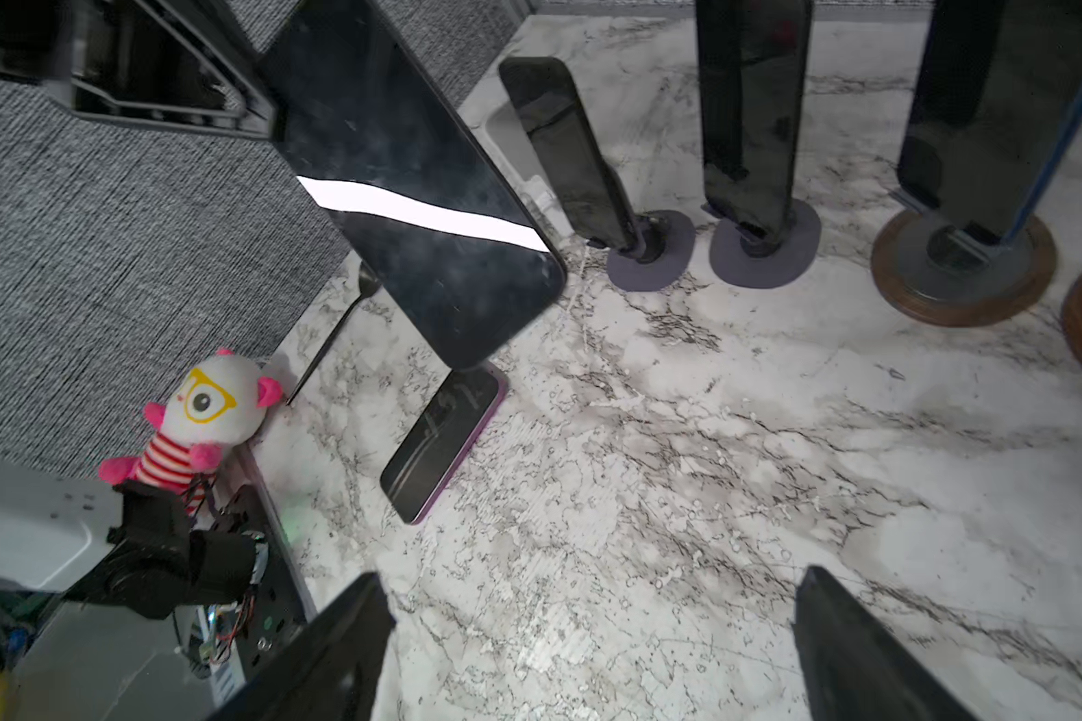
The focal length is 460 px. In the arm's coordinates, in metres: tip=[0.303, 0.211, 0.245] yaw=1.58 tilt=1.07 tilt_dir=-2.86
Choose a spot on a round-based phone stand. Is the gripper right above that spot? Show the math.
Round-based phone stand: at (950, 288)
Where the gripper would land: (743, 618)
Gap right in the image ≈ 0.159 m
Gap up in the image ≈ 0.167 m
Image right, in the arm's axes = (cos(yaw), sin(yaw)) = (cos(1.58), sin(1.58)) = (-0.009, 1.000)
Image up, in the arm's axes = (-sin(yaw), cos(yaw)) = (-1.000, -0.009)
Move = gap right × image right + gap up × image up = 0.159 × (-0.009, 1.000) + 0.167 × (-1.000, -0.009) = (-0.168, 0.157) m
Goal = tip + move = (0.303, 0.211) + (-0.168, 0.157) = (0.135, 0.368) m
Distance to move = √((-0.168)² + 0.157²) = 0.230 m
Lined up (within 0.02 m)? 0.230 ≥ 0.02, so no
